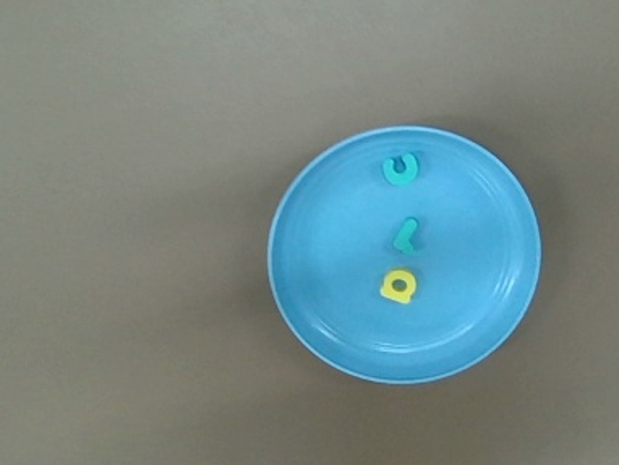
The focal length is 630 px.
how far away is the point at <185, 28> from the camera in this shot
44.3 centimetres.

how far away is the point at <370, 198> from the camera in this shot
46.1 centimetres.

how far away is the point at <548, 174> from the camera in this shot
45.2 centimetres.

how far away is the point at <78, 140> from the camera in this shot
47.0 centimetres.

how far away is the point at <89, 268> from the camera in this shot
49.7 centimetres.

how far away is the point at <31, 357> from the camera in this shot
52.2 centimetres.

